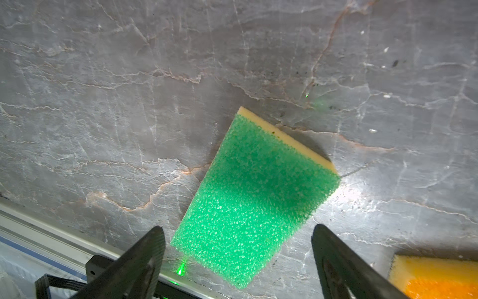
> To move the yellow sponge at (425, 277) onto the spot of the green sponge at (268, 182) by the shortest path, which way does it go in the image, right or left?
left
> Say the yellow sponge at (425, 277) is blown rightward. Does it drift toward the edge or the middle of the image?
the edge
